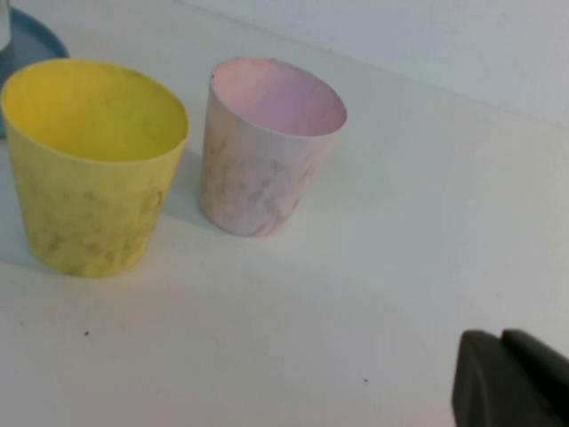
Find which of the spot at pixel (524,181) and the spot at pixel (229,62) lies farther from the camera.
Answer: the spot at pixel (524,181)
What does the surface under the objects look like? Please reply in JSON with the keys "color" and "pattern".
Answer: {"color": "off-white", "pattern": "plain"}
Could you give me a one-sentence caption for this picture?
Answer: Two scuffed cups, one yellow and one pink, stand upright on a pale surface.
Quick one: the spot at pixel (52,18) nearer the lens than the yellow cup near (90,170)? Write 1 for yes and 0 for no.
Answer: 0
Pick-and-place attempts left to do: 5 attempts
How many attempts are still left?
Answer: 5 attempts
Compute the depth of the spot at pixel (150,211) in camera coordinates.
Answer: 11.5 inches
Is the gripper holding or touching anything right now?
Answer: Nothing that can be seen
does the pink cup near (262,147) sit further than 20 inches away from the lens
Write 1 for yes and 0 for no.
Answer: 0
